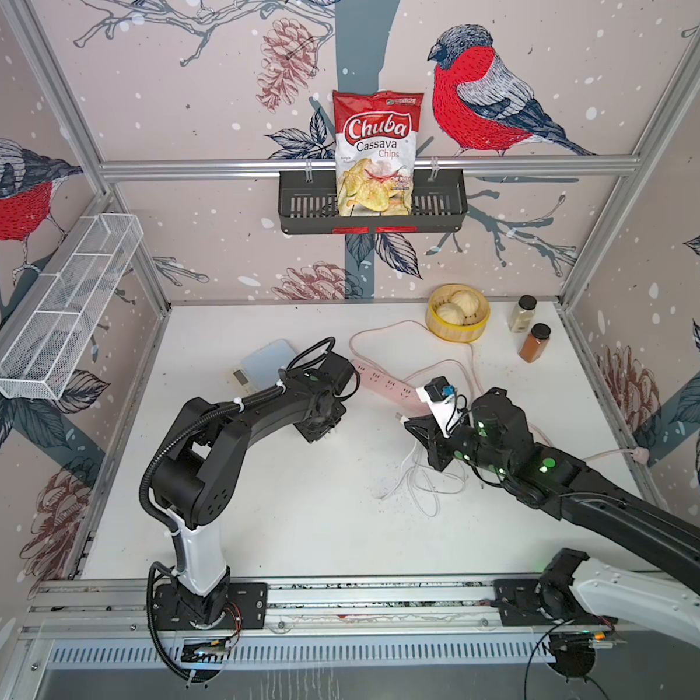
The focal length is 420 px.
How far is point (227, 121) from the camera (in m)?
0.903
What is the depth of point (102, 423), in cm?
98.9
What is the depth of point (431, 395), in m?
0.673
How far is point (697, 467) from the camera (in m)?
0.833
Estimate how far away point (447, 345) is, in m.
1.132
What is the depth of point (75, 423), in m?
0.889
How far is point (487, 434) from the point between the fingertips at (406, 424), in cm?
19.8
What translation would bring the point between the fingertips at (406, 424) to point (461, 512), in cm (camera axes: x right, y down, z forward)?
12.4, 19.7, 8.6
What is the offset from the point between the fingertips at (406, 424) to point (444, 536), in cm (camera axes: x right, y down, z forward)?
8.5, 23.3, 6.0
